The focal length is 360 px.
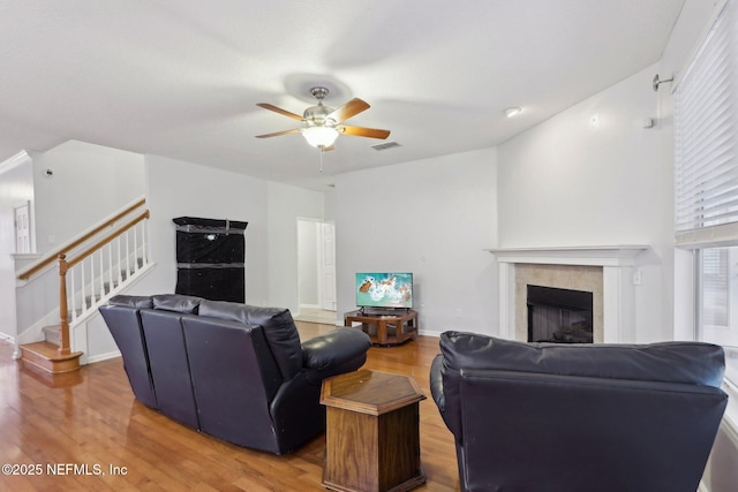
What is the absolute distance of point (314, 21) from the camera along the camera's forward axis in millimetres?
2170

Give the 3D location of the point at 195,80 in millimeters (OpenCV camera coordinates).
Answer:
(-1367, -1308, 2871)

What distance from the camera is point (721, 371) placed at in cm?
114

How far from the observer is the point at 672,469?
45.1 inches

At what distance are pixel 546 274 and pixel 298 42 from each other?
3.26 m

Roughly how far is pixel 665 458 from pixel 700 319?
1491 millimetres

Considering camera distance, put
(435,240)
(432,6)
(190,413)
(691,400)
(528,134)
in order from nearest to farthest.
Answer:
(691,400) < (432,6) < (190,413) < (528,134) < (435,240)

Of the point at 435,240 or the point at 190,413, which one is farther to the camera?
the point at 435,240

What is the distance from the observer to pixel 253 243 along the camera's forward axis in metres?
6.36

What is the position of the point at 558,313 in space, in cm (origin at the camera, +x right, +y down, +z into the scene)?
(201, 72, 386)

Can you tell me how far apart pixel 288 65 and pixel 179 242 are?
345 cm

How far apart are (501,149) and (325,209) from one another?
397 centimetres

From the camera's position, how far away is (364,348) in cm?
252

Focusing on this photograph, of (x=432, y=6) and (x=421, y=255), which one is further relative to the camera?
(x=421, y=255)

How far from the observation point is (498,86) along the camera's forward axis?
3068mm

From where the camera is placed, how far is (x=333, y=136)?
3012mm

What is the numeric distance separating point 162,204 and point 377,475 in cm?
469

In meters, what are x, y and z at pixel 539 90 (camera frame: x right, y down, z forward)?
(1.47, -1.34, 3.14)

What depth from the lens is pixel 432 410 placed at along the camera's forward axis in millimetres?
2852

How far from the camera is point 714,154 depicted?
1771mm

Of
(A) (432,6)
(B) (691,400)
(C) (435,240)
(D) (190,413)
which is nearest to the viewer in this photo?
(B) (691,400)

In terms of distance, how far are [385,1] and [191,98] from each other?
2029 millimetres

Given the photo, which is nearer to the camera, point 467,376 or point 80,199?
point 467,376
